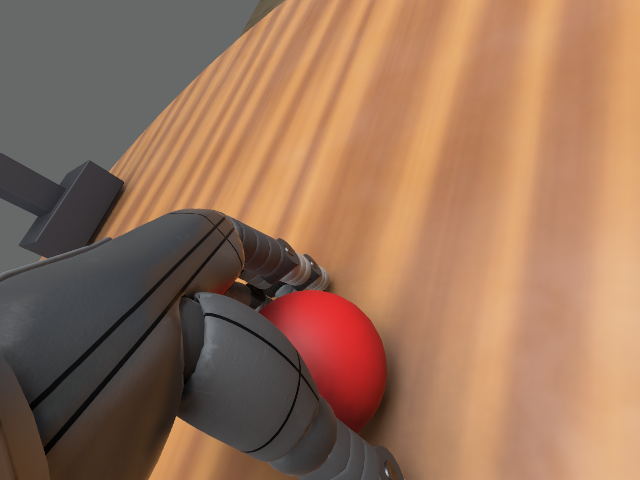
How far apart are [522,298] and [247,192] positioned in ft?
0.691

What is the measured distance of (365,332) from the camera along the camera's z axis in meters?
0.124

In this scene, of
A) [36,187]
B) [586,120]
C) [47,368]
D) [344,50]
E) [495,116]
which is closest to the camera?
[47,368]

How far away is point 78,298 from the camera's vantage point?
0.059 meters

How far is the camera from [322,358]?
112 mm

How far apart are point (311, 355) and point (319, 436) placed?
2.7 cm

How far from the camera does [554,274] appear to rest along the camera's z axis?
4.92 inches

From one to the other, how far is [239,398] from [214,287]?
2.7 centimetres

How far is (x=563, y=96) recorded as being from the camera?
0.513 ft

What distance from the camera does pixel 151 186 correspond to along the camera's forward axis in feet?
1.509

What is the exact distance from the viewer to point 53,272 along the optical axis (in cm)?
6.3

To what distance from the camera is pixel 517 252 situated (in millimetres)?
136

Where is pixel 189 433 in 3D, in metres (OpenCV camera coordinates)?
(-0.066, 0.098, 0.199)

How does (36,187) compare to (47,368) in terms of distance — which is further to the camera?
(36,187)

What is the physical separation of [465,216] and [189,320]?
120mm

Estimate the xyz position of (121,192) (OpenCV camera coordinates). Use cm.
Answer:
(-27.1, -6.5, 53.7)

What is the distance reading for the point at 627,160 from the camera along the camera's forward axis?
0.128 metres

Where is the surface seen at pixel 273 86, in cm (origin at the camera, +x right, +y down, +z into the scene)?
(-4.3, -14.3, 36.8)

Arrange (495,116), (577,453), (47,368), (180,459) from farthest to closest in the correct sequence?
(180,459) → (495,116) → (577,453) → (47,368)

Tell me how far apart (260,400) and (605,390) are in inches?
3.55

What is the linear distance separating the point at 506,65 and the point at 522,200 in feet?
0.261

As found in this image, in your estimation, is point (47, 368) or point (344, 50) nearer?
point (47, 368)

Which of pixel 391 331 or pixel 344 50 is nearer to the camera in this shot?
pixel 391 331
